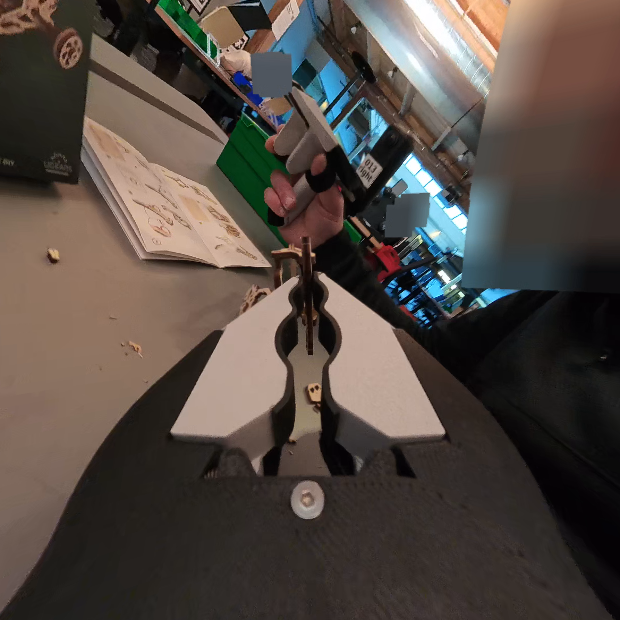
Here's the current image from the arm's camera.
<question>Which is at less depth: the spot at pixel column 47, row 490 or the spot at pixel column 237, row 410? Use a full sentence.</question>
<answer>Between the spot at pixel column 47, row 490 and the spot at pixel column 237, row 410, the one closer to the camera is the spot at pixel column 237, row 410.</answer>
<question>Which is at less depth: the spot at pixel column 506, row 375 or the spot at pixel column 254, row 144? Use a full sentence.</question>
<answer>Between the spot at pixel column 506, row 375 and the spot at pixel column 254, row 144, the one closer to the camera is the spot at pixel column 506, row 375.</answer>
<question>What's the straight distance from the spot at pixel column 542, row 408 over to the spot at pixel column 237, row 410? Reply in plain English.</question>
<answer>Straight-line distance, the spot at pixel column 542, row 408 to the spot at pixel column 237, row 410: 287 mm.</answer>
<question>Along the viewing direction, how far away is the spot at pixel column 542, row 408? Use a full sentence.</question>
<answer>From the lens, the spot at pixel column 542, row 408 is about 245 mm away.</answer>
